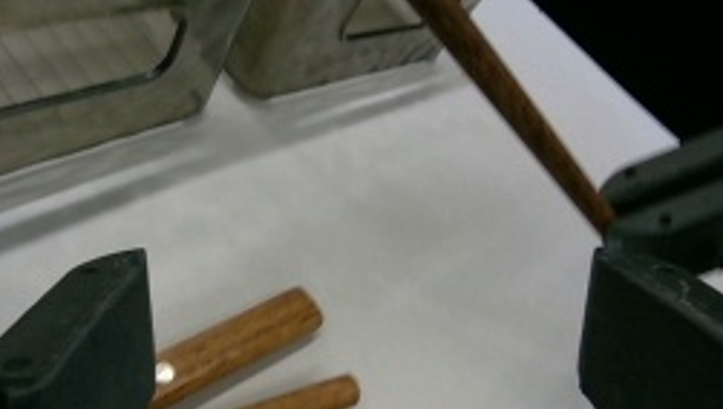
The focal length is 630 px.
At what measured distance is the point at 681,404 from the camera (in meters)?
0.08

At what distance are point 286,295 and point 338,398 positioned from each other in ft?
0.13

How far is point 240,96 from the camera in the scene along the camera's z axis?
27.1cm

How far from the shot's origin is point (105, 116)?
0.20m

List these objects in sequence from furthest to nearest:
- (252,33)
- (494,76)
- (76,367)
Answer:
(252,33)
(494,76)
(76,367)

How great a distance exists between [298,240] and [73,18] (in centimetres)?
11.1

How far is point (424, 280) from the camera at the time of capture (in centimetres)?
25.7

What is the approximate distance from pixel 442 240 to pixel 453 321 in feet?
0.13

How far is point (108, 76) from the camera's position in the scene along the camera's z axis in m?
0.23

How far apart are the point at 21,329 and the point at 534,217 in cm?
28.4

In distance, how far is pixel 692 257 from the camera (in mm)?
148

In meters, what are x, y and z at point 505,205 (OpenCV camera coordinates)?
(0.071, 0.001, 0.317)

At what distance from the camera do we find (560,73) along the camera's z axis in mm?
443

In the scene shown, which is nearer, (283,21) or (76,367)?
(76,367)

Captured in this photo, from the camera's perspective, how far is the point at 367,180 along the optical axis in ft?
0.91

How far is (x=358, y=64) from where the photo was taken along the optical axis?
0.30 metres

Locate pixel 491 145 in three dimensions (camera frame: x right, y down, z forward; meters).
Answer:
(0.069, -0.031, 0.346)

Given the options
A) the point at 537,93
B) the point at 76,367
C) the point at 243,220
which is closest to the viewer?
the point at 76,367

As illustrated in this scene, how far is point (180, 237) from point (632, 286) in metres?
0.16

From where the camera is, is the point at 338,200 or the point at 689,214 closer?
the point at 689,214

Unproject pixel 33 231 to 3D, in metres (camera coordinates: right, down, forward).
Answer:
(-0.101, 0.008, 0.185)

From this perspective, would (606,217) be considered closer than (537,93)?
Yes

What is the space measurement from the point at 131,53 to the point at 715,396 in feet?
0.77
